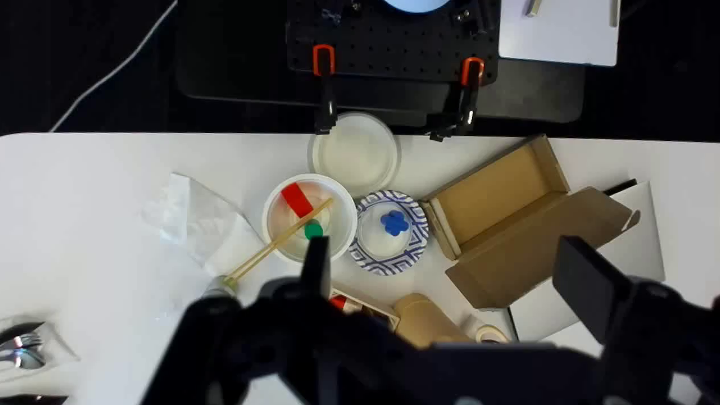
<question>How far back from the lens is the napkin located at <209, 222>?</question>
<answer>The napkin located at <209, 222> sits about 28.3 inches away.</answer>
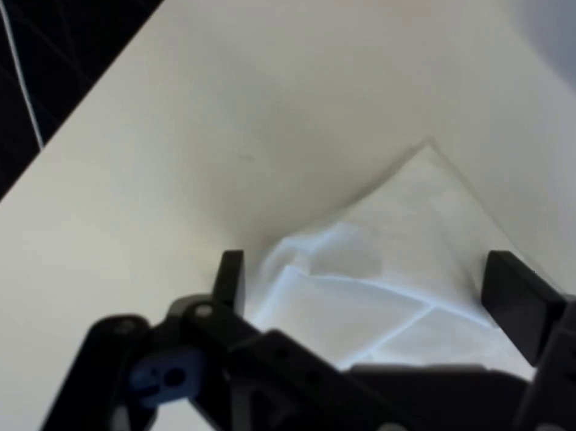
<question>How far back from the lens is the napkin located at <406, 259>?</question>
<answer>The napkin located at <406, 259> sits about 7.2 inches away.</answer>
